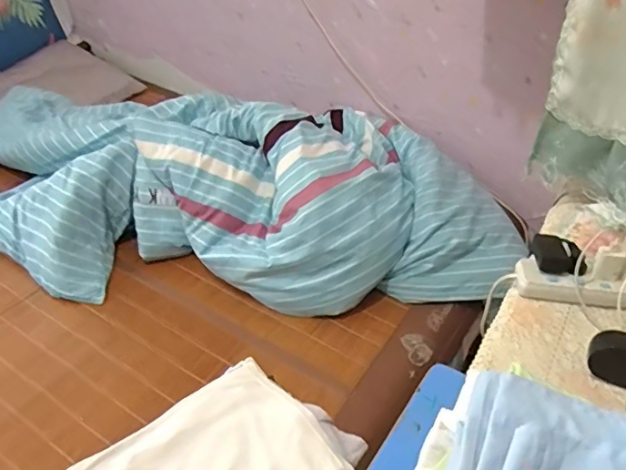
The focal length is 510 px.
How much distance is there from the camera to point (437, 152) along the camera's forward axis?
1379 mm

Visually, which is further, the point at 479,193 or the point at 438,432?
the point at 479,193

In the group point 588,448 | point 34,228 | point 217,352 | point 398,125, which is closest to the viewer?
point 588,448

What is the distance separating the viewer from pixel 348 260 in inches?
46.23

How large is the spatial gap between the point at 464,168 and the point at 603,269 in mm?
716

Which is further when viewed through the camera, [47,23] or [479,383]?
[47,23]

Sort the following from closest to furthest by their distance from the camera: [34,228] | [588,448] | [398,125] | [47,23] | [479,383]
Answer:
[588,448] → [479,383] → [34,228] → [398,125] → [47,23]

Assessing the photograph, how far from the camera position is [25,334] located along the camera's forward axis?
1.187m

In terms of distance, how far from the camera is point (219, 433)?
0.703 meters

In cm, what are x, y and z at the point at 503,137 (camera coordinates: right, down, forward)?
(53.9, -27.7, 140.9)

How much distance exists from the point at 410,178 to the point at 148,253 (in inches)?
28.38

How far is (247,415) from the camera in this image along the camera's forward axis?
72.2 centimetres

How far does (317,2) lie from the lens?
1514 mm

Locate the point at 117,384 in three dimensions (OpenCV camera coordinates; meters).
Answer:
(-0.419, 0.323, 1.132)

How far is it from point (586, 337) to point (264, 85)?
1393 mm

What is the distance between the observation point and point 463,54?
52.39 inches

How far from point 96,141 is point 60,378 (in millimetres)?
669

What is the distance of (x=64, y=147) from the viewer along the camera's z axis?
1.504 metres

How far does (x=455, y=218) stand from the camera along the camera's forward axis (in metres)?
1.255

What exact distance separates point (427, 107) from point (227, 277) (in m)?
0.747

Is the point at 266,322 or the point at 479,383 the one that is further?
the point at 266,322

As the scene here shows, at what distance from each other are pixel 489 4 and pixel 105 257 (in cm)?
115.0

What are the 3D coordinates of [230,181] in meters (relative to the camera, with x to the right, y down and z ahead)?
(-0.203, -0.132, 1.284)
